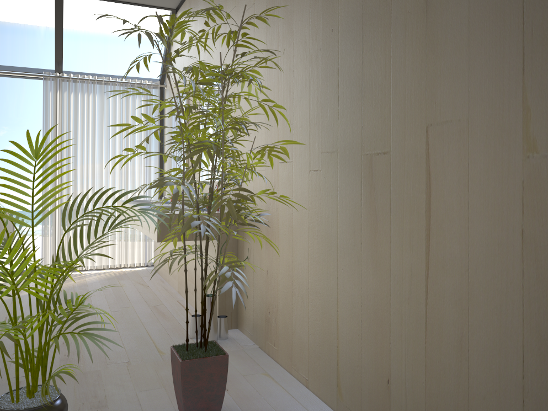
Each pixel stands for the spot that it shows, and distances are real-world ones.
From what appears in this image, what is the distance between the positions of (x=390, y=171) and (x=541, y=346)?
29.4 inches

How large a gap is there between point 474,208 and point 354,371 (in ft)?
3.03

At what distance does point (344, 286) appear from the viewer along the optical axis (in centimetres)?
206

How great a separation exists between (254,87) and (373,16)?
1.26 metres

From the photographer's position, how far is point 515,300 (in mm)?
1285

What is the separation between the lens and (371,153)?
6.08ft

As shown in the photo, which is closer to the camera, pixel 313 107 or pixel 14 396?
pixel 14 396

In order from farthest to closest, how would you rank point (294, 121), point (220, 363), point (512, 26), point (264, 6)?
1. point (264, 6)
2. point (294, 121)
3. point (220, 363)
4. point (512, 26)

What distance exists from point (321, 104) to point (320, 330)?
1029mm

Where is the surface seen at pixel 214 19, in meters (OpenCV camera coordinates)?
(-0.23, -0.72, 1.86)

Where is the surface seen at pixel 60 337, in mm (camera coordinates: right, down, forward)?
(-1331, 823, 3103)

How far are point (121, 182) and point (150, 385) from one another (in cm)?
332

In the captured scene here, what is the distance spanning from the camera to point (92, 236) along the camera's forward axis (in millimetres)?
5279

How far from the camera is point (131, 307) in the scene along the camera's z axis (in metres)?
3.84

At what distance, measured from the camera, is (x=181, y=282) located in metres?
4.21

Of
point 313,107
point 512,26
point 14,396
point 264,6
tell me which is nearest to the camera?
point 512,26

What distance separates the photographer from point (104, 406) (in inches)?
85.7

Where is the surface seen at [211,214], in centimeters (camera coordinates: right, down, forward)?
(-23, 3, 177)

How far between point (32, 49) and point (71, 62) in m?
1.08

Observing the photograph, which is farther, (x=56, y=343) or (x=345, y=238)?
(x=345, y=238)

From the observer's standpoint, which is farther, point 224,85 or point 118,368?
point 118,368

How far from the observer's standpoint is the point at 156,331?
323 centimetres

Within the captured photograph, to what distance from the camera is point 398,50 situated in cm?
169
